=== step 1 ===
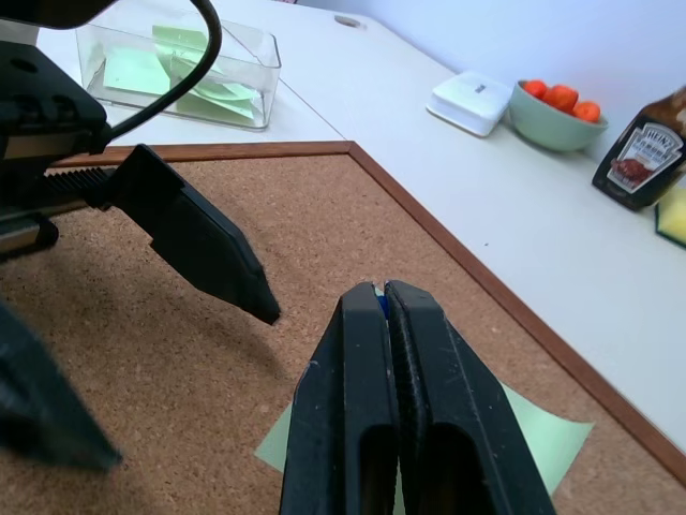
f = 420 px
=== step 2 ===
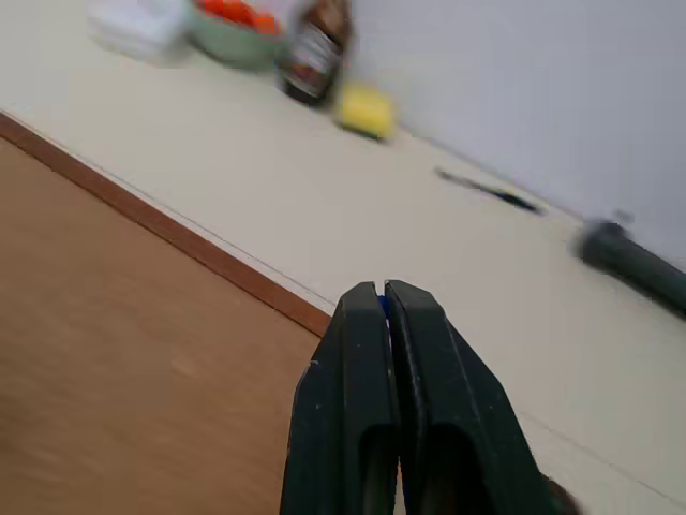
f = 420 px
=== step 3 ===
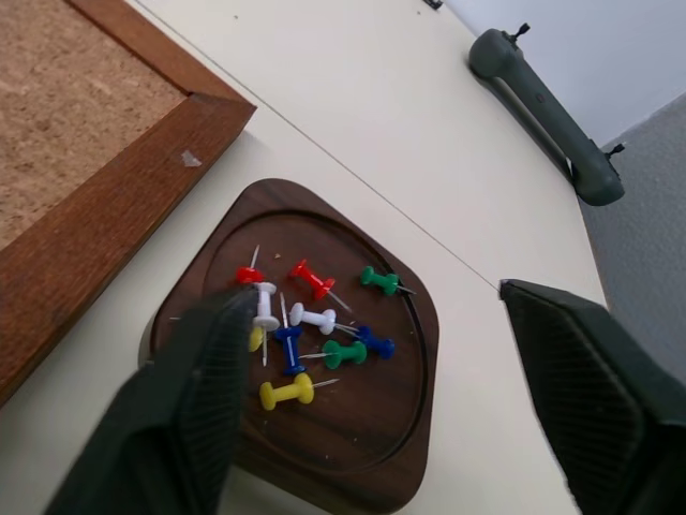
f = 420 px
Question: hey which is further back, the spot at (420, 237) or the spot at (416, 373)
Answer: the spot at (420, 237)

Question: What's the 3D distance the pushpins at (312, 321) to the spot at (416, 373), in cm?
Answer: 5.0 cm

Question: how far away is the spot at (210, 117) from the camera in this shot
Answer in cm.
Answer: 14.7 cm

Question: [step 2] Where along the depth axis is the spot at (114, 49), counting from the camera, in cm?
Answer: 48.1 cm

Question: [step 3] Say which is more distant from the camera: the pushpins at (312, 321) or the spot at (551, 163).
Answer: the spot at (551, 163)

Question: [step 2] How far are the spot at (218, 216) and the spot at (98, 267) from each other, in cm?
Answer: 9.6 cm

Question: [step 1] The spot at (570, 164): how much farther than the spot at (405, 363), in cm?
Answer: 45.7 cm

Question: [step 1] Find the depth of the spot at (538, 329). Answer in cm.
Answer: 24.9 cm

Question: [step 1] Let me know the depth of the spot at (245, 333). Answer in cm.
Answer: 18.7 cm

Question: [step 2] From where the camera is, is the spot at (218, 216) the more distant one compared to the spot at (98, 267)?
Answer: yes

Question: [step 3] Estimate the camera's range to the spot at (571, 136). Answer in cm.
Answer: 45.1 cm

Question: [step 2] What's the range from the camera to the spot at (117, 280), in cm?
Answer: 23.4 cm

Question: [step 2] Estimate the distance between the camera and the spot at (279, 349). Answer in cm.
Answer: 23.5 cm

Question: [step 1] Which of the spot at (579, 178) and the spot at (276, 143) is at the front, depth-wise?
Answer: the spot at (276, 143)

